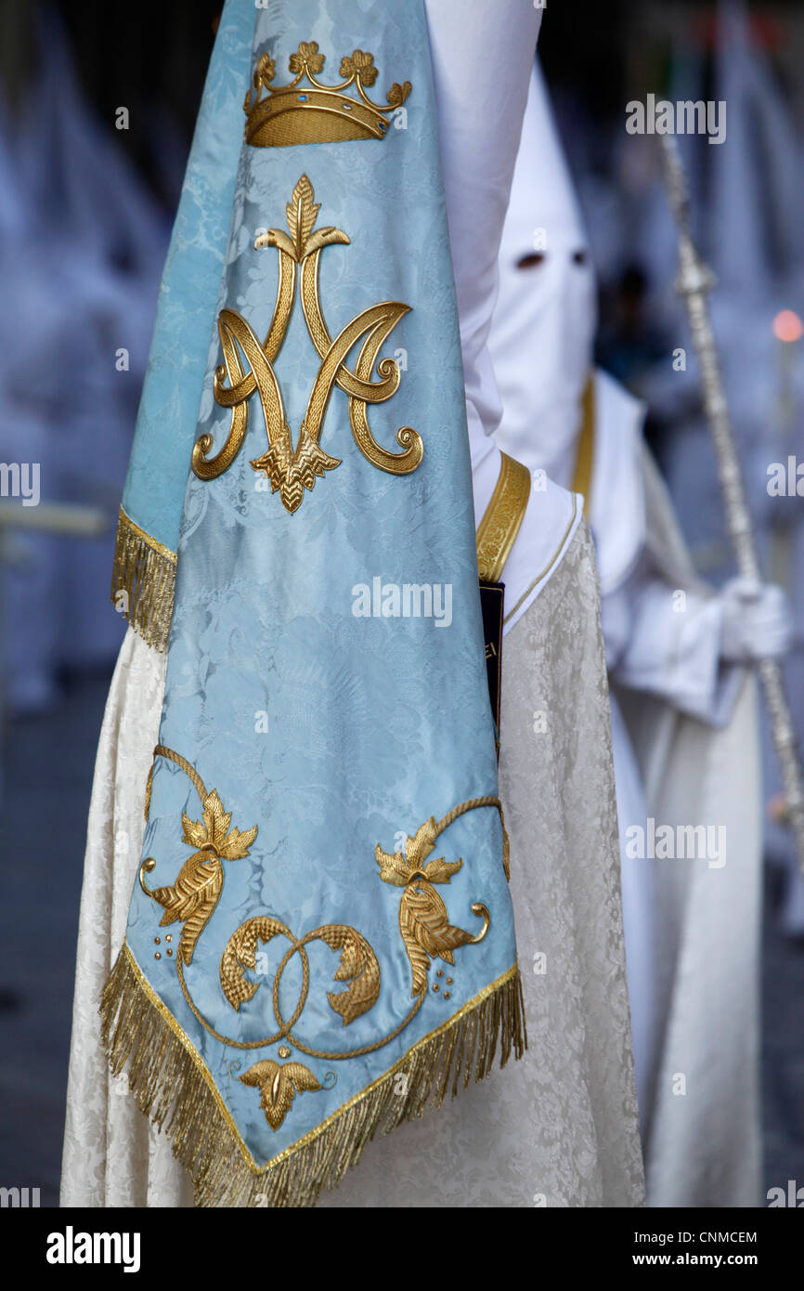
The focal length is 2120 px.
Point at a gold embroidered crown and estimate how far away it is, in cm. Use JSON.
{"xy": [317, 102], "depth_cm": 215.2}
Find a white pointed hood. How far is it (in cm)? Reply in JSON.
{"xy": [543, 304], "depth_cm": 333.4}
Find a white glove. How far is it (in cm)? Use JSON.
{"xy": [754, 621], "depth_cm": 337.9}
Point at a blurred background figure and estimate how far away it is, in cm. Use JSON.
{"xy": [654, 701], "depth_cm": 356.3}
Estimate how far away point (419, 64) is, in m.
2.152
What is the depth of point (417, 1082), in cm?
210.0
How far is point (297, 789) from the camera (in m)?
2.118
